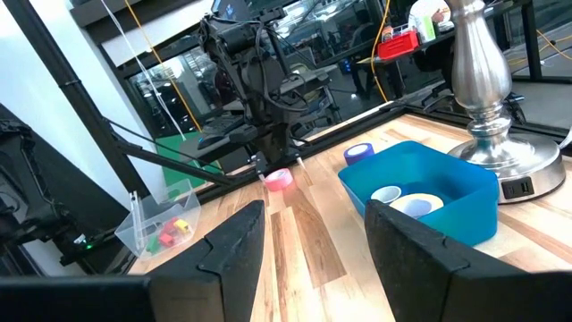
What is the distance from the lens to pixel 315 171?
2.199ft

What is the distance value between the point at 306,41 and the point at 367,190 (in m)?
3.093

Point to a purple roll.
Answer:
(357,153)

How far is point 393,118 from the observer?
2.545ft

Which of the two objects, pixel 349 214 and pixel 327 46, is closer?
pixel 349 214

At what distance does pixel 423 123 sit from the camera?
657 mm

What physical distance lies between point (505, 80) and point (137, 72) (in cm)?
349.2

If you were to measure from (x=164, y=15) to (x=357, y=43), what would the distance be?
6.609 ft

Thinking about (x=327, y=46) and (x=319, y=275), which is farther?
(x=327, y=46)

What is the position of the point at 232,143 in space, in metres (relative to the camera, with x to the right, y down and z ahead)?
(-0.120, -0.039, 0.586)

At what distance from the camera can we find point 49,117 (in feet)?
7.821

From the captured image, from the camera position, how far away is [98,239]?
0.801 metres

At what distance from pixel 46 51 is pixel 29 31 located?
41 millimetres

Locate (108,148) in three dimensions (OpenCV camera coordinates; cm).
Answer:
(-43.6, -3.6, 68.4)

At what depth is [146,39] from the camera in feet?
9.450

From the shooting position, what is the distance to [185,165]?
744 millimetres

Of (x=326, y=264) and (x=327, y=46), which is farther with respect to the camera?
(x=327, y=46)

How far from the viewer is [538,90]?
2.569 metres
